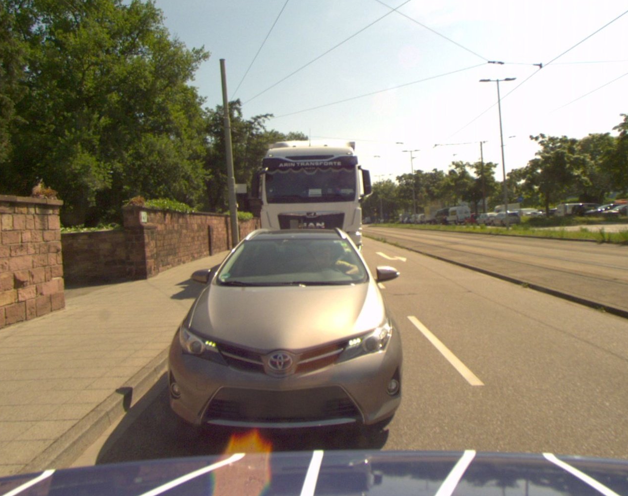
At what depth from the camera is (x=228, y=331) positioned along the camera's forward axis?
11.0 ft

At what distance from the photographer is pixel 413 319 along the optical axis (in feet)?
24.5

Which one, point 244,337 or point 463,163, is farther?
point 463,163

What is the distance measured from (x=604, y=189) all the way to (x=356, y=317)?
85629 millimetres

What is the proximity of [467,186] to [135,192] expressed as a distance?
4897 centimetres

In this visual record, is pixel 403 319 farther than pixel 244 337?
Yes

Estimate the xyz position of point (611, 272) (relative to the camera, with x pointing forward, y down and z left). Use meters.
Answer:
(11.10, 0.60, -7.42)

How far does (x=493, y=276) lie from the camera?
38.2 ft

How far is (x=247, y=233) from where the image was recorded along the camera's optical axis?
30.4 metres

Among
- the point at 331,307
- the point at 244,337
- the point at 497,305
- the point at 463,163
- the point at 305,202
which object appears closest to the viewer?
the point at 244,337

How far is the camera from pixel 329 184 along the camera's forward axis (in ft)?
41.6

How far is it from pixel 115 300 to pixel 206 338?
7.79 meters

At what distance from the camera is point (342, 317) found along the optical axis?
3.45 m

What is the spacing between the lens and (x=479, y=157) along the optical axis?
208 feet

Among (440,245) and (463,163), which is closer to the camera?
(440,245)

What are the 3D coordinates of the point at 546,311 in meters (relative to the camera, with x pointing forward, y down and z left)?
(7.79, 1.08, -4.04)

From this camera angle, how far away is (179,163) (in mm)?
29357

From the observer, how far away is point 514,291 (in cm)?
982

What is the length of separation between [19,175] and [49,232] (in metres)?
29.8

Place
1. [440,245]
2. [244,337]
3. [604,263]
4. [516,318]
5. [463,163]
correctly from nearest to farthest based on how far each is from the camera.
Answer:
[244,337], [516,318], [604,263], [440,245], [463,163]

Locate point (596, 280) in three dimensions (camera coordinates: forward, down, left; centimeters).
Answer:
(1004, 72, -636)

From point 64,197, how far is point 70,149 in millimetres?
21210

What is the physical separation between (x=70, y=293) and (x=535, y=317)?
10.8 meters
